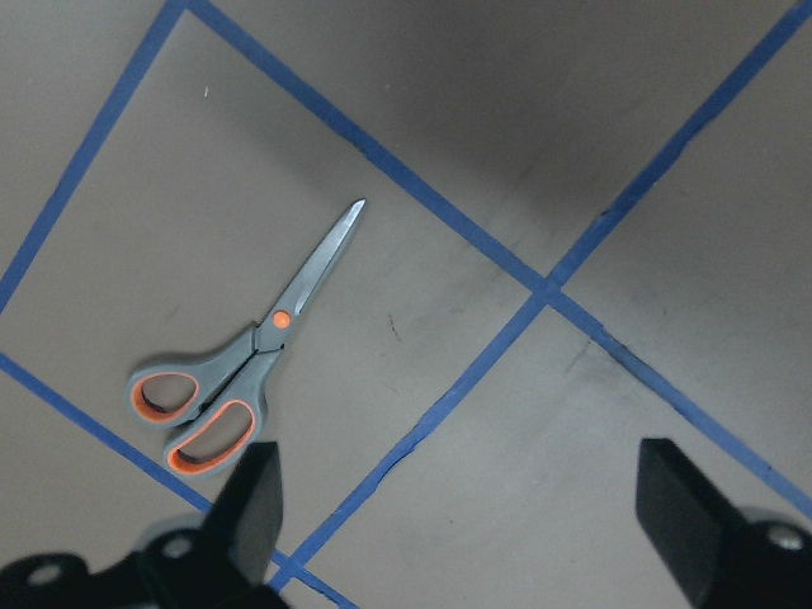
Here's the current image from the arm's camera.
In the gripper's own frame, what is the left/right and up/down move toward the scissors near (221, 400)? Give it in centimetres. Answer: 12.6 centimetres to the left / 5.2 centimetres down
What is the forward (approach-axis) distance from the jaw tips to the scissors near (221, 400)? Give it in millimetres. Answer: 167 millimetres
